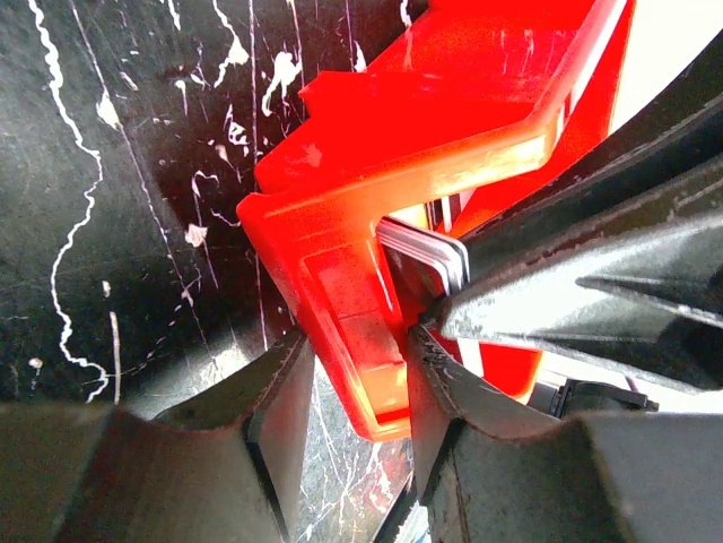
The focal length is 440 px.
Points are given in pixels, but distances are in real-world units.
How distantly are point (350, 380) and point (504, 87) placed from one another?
0.096m

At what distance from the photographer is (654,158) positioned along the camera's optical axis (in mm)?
109

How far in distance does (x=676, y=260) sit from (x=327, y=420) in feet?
0.500

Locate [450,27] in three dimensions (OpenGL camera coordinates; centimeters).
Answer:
(3.3, 9.5, -16.7)

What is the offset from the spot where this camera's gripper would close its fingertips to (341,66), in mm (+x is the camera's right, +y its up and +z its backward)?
(-6, 92, -3)

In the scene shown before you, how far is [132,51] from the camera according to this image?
93 millimetres

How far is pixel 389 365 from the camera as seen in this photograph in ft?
0.467

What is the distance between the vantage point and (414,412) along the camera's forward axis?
119 mm

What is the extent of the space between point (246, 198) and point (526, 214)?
0.073 m

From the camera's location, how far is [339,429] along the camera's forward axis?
0.704 ft

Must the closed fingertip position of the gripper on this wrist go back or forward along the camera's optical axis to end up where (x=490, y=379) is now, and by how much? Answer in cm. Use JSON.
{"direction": "forward", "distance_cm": 2.4}

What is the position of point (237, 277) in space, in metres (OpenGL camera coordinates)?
(-0.038, -0.001, -0.135)

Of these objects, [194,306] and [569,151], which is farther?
[569,151]

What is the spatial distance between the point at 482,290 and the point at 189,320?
0.262 ft

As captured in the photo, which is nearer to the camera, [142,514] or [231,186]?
[142,514]

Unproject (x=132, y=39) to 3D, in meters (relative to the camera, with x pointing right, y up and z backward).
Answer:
(-0.049, 0.050, -0.093)

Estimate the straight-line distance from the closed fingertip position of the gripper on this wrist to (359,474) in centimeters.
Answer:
13.7

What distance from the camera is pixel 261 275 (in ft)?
0.469

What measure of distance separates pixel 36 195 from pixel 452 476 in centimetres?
9.2

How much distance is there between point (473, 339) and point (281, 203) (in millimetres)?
60

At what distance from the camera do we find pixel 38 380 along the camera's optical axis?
0.092m

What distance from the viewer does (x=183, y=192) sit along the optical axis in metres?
0.112

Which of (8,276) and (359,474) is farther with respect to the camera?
(359,474)

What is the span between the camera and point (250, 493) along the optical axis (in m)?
0.066

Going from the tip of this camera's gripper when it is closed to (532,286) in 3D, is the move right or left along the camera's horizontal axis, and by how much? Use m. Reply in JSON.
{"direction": "right", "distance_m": 0.042}

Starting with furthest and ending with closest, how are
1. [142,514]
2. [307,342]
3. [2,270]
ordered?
[307,342]
[2,270]
[142,514]

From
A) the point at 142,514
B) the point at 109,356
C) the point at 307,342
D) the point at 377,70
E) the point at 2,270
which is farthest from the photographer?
the point at 377,70
